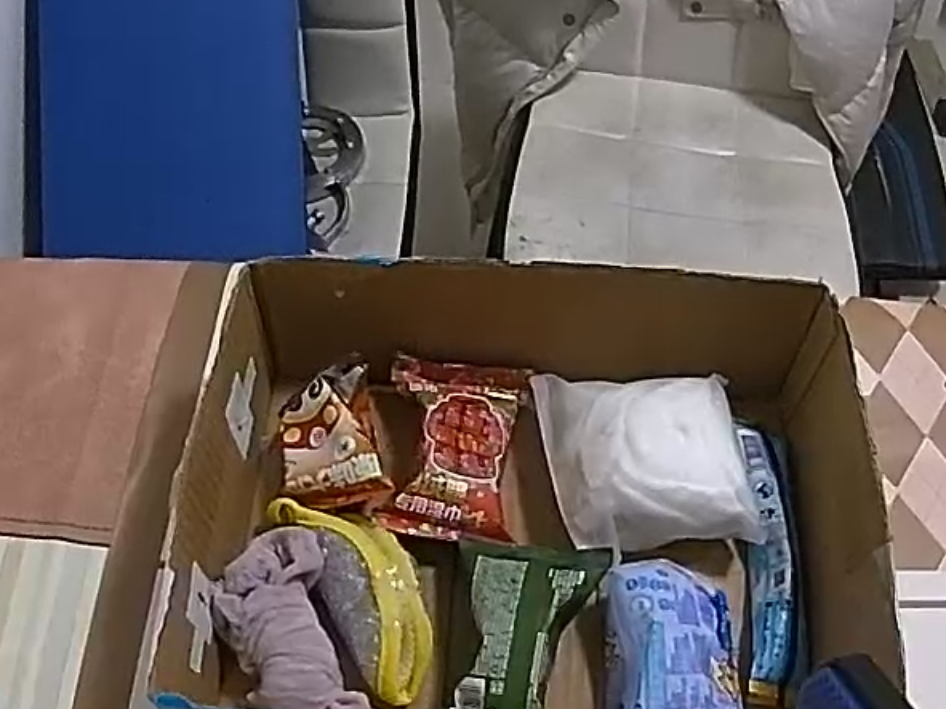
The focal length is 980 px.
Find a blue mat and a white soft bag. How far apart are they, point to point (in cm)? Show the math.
Blue mat: at (165, 74), depth: about 103.7 cm
White soft bag: at (647, 455), depth: about 52.9 cm
Difference across the image: about 55.1 cm
Depth difference = 103.7 - 52.9 = 50.8 cm
Straight-line distance = sqrt(difference across the image^2 + depth difference^2) = sqrt(55.1^2 + 50.8^2) = 74.9 cm
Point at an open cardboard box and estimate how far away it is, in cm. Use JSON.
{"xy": [858, 472], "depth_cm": 48.1}
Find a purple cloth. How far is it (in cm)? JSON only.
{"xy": [287, 624], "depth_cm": 49.4}
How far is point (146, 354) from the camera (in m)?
0.666
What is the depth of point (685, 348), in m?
0.581
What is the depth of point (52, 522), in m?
0.597
